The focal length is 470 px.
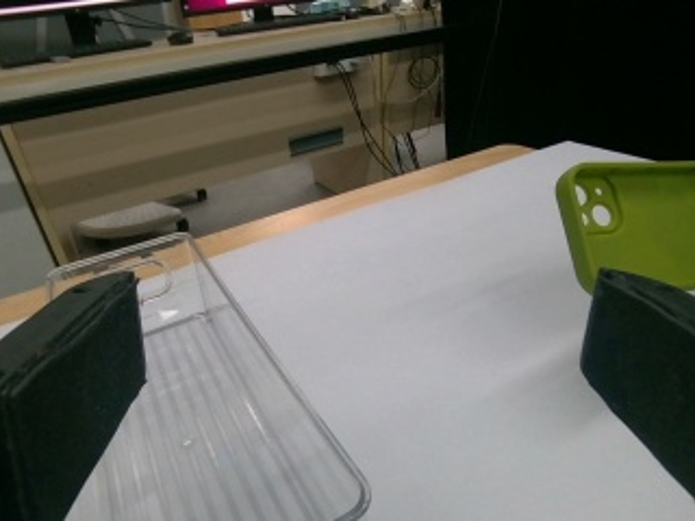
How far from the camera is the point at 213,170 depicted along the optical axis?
58.82 inches

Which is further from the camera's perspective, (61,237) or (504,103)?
(504,103)

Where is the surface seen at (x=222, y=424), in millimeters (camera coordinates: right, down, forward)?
(-76, 99, 279)

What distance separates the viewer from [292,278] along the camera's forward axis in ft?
1.373

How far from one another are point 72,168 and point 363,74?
970mm

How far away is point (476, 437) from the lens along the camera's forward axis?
26.5 cm

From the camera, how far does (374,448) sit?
0.860 ft

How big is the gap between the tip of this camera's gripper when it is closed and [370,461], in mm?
175

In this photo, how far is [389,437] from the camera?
268 mm

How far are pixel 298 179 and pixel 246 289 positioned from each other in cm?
206.1

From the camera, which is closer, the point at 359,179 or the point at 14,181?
the point at 14,181

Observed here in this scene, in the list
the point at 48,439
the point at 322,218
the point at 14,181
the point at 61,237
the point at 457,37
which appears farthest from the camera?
the point at 457,37

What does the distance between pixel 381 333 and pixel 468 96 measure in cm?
135.7

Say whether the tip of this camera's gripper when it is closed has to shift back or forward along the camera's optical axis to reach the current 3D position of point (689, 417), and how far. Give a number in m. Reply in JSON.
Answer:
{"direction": "back", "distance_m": 0.039}

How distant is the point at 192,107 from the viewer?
1.372m

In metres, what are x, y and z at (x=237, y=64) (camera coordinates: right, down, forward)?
(-0.258, -0.461, 1.081)

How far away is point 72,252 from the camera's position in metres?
1.544

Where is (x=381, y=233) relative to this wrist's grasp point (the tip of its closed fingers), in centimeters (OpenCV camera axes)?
(3.2, -3.4, 36.8)

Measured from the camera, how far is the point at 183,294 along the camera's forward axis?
0.403 meters

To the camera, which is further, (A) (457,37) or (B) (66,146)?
(A) (457,37)

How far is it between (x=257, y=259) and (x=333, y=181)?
5.842 ft

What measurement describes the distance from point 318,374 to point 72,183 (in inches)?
50.14

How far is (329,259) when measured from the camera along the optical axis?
1.450 feet

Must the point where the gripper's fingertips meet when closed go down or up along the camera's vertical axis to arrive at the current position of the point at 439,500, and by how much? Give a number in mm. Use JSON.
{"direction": "down", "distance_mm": 112}

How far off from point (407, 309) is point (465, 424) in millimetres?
113

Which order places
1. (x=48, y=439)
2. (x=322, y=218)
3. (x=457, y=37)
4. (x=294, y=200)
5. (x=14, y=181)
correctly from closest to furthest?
(x=48, y=439) → (x=322, y=218) → (x=14, y=181) → (x=457, y=37) → (x=294, y=200)

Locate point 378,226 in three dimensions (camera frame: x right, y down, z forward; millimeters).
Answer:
(32, -35, 494)
